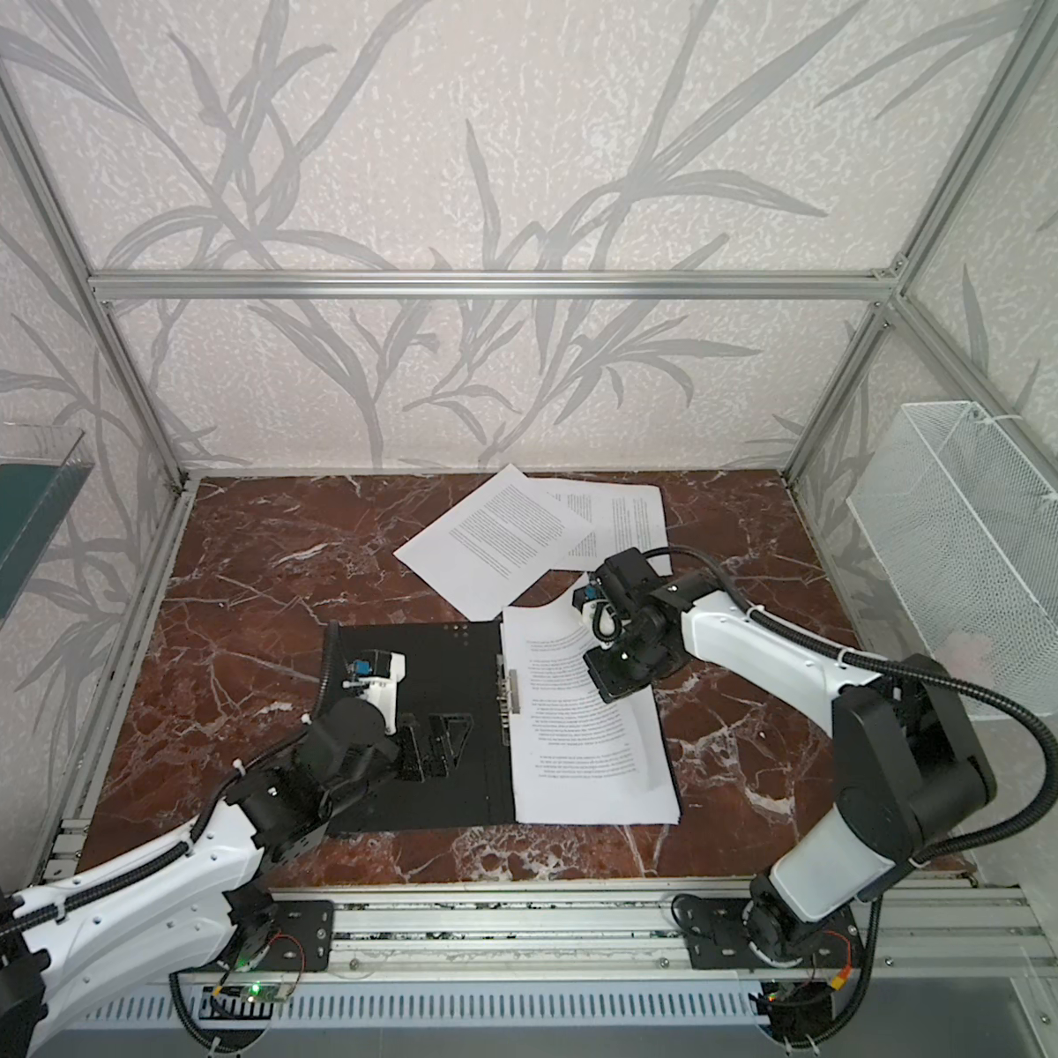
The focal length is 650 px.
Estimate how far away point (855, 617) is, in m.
1.096
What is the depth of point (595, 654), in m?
0.819
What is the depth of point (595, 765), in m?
0.882
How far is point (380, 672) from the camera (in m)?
0.732
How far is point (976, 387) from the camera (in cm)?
82.4
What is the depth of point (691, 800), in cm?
86.4
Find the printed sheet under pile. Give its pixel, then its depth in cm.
(493, 548), 112.4 cm
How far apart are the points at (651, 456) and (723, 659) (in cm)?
71.5
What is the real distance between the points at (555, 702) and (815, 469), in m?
0.711
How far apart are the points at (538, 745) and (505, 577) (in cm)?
28.9
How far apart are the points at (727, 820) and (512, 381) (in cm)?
74.6
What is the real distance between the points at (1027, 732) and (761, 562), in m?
0.692
